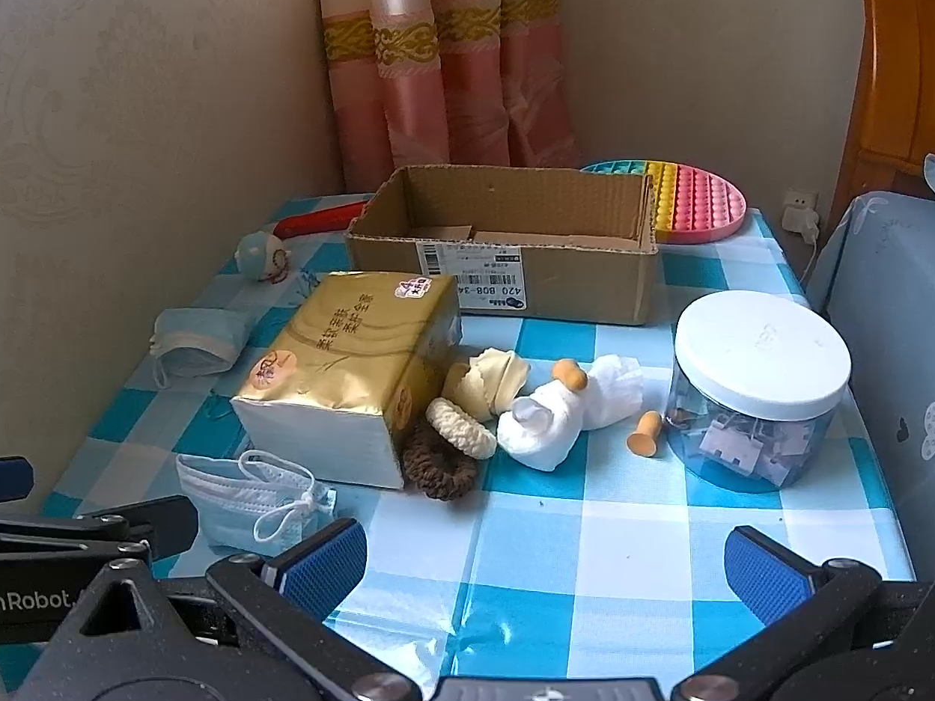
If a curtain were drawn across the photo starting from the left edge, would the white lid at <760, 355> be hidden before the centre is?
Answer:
no
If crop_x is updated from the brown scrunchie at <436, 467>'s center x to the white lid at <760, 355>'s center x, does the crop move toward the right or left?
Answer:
right
